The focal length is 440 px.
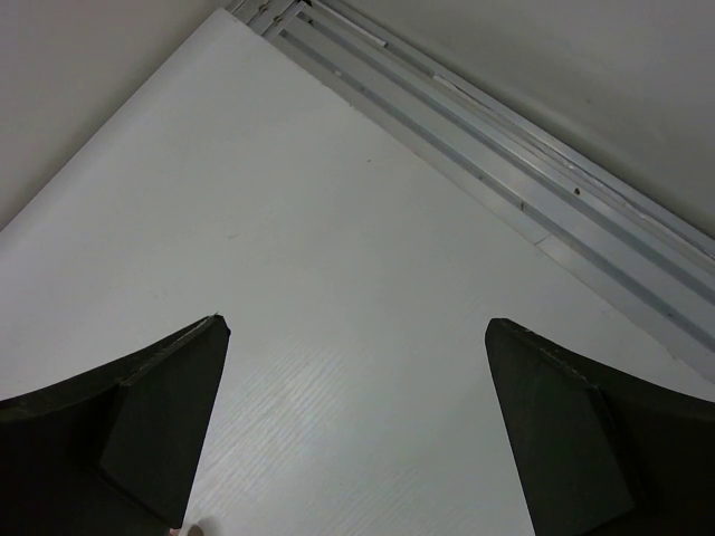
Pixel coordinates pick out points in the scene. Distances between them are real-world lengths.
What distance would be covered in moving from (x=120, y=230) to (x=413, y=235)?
0.320 meters

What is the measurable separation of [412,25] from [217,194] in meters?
0.269

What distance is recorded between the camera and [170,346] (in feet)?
0.372

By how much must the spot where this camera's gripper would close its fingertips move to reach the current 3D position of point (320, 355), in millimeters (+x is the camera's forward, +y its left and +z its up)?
(233, 29, -57)

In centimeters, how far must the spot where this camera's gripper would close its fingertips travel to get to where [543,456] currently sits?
6.8

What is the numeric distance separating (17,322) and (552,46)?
1.946 feet

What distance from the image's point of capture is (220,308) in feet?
1.373

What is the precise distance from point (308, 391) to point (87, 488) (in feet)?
1.016

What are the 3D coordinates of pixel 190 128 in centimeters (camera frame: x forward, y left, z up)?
(48.7, 18.1, 15.3)

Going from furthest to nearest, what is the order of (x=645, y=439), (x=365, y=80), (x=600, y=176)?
(x=365, y=80) > (x=600, y=176) > (x=645, y=439)

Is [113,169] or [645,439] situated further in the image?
[113,169]

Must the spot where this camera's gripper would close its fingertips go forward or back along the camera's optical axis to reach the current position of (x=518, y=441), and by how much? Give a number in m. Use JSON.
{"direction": "back", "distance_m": 0.029}

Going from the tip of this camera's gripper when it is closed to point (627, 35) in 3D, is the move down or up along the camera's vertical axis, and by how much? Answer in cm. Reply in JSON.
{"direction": "up", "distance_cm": 17.3}

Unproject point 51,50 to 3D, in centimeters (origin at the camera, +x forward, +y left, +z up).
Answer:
(44.4, 30.8, 22.0)

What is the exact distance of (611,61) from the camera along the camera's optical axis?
12.28 inches

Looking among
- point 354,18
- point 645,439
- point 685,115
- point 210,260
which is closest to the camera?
point 645,439

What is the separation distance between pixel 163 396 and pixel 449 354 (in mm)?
282

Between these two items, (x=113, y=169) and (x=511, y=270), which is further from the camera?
(x=113, y=169)

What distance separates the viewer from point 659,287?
34.2cm

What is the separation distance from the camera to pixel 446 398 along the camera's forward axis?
0.347 metres

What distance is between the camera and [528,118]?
42.8 cm

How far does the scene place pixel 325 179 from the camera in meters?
0.425

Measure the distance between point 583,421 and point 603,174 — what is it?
35.9cm

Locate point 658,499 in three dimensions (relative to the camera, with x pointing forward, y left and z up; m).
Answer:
(0.065, -0.045, -0.035)

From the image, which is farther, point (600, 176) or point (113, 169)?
point (113, 169)

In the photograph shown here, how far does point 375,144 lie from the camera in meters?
0.421

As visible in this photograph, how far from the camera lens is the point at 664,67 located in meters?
0.286
